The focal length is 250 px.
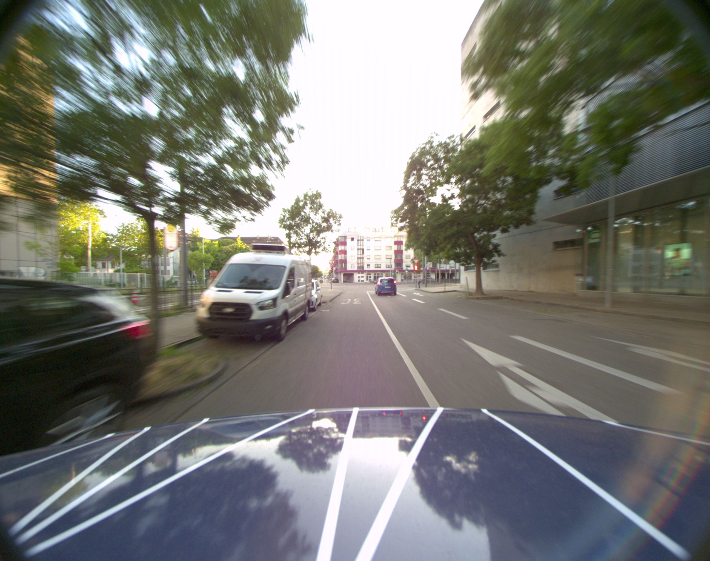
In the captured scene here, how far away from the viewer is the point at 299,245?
16.9 metres

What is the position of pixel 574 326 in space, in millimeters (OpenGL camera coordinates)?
(6758, -1345, -7717)

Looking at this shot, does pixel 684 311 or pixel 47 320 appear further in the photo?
pixel 684 311

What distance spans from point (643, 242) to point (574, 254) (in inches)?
115

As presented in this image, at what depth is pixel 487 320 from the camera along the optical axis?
30.6 ft

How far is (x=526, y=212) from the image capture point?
1205 cm

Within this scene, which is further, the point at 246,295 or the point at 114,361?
the point at 246,295

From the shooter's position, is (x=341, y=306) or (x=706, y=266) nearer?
(x=706, y=266)

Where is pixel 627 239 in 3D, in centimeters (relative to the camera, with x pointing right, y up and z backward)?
(1244, 200, -1146)

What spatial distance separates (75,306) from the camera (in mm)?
2332

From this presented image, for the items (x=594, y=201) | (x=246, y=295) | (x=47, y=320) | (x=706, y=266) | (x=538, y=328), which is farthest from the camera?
(x=594, y=201)

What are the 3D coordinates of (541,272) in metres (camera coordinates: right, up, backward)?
(12.25, 0.67, -16.51)

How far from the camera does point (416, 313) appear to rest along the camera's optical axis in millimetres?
11572

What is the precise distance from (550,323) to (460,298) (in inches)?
367

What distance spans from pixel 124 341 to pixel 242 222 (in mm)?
1925

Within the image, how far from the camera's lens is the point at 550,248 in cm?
1586

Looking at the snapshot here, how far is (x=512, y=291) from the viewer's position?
61.7 ft

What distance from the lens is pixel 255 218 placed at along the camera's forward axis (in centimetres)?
426

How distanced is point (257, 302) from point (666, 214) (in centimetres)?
1621

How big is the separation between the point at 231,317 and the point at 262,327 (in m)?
0.70

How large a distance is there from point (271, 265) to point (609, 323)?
1081 centimetres

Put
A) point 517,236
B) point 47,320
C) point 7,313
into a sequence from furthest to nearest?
1. point 517,236
2. point 47,320
3. point 7,313

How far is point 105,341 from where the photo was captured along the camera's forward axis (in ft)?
7.67
